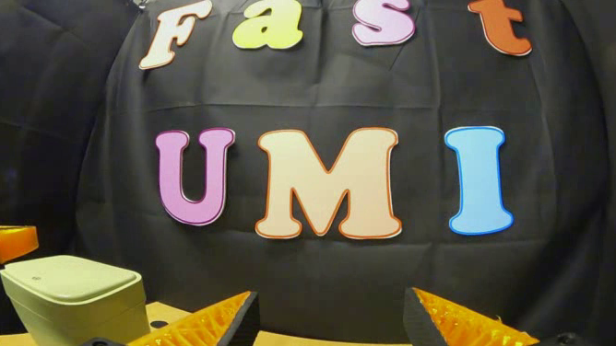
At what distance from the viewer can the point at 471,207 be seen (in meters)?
0.61

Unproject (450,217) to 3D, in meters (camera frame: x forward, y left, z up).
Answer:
(0.618, -0.328, -0.122)

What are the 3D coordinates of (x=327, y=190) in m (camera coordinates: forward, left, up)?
(0.703, -0.047, -0.047)

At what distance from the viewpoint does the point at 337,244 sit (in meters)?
0.68

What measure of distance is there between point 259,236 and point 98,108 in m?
0.86

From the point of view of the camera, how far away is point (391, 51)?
75.7 cm

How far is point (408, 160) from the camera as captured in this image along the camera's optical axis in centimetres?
67.2

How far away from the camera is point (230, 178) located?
760 mm

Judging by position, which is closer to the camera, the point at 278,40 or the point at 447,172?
the point at 447,172

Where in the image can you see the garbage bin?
[75, 304]

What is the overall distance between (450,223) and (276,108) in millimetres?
556

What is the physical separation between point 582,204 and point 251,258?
0.91 metres

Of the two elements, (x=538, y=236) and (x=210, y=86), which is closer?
(x=538, y=236)

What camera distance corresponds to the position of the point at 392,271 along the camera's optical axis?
2.085 feet

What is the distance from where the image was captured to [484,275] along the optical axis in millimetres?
574

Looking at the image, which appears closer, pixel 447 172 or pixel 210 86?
pixel 447 172

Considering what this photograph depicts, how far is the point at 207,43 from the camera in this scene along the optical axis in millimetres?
871

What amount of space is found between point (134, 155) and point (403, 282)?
89.3 centimetres
